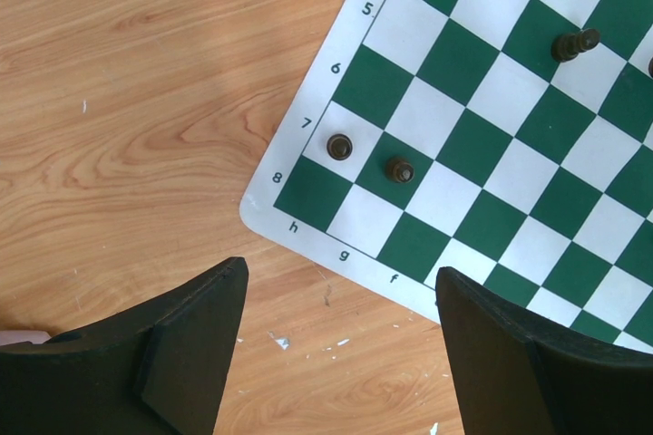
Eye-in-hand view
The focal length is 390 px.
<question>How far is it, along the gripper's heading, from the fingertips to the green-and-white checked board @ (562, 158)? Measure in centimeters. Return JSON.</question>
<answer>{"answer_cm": 11.3}</answer>
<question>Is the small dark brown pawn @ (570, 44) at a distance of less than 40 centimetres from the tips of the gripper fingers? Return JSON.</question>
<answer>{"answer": true}</answer>
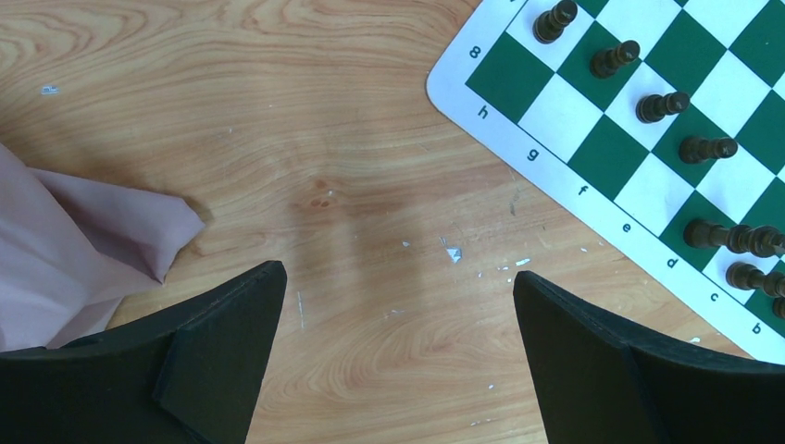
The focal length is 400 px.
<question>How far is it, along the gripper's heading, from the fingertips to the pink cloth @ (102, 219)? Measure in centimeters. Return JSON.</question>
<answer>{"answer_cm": 4.6}</answer>
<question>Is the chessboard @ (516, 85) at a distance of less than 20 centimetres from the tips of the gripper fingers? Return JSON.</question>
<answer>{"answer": true}</answer>
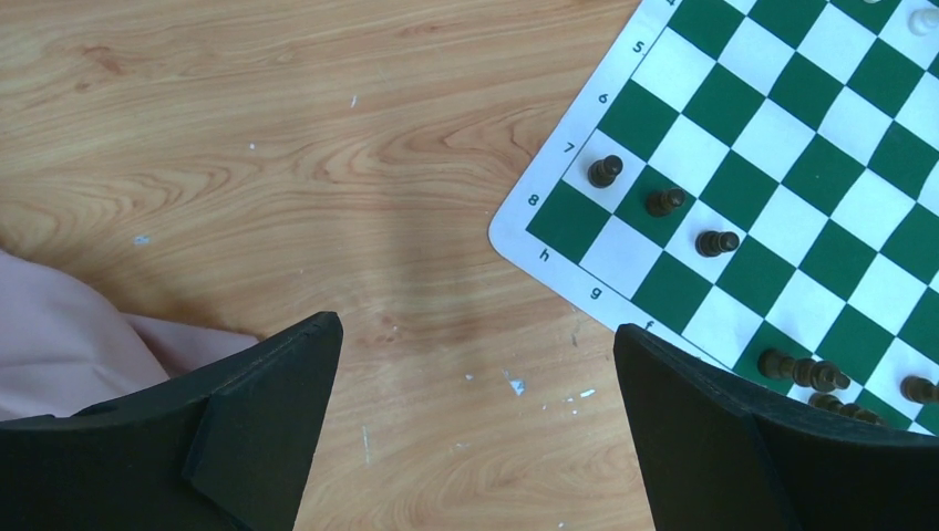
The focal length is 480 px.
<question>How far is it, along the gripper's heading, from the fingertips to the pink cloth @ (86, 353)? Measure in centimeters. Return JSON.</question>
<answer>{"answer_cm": 1.7}</answer>
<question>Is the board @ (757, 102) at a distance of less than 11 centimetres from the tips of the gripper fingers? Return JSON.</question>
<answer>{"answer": false}</answer>
